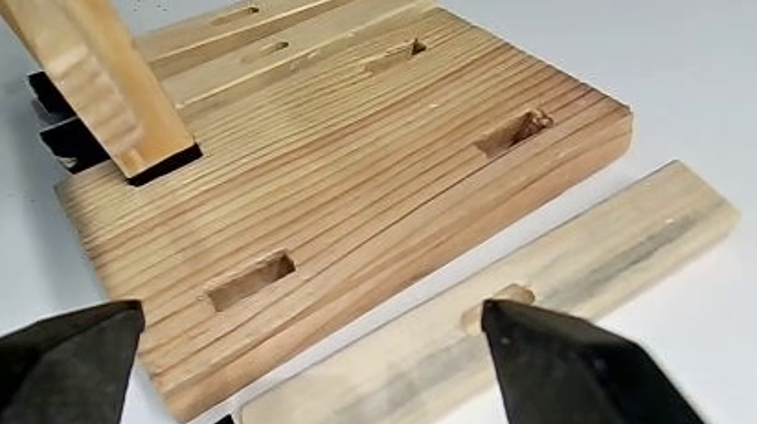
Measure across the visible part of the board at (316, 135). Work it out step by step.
True size ~ 21.1 cm
Opposite edges: (96, 271), (488, 31)
Size in pixels = sqrt((488 - 96)**2 + (271 - 31)**2) = 460 px
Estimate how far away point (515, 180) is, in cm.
21.2
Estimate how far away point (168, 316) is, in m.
0.195
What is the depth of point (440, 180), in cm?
21.7
